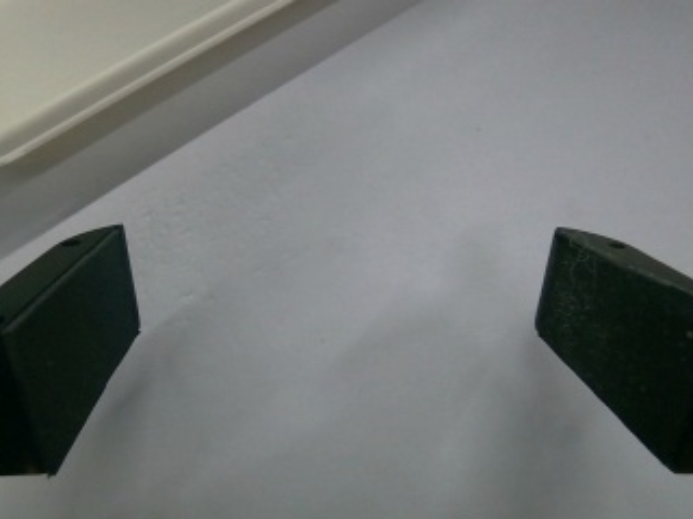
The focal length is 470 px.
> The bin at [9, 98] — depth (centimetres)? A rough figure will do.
The camera is separated from the bin at [9, 98] by 14 cm.
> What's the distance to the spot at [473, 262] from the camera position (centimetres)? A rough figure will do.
The spot at [473, 262] is at a depth of 13 cm.
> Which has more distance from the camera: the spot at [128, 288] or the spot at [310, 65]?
Of the spot at [310, 65] and the spot at [128, 288], the one sitting further away is the spot at [310, 65].
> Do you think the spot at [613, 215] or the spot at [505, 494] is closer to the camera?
The nearer to the camera, of the spot at [613, 215] and the spot at [505, 494], is the spot at [505, 494].
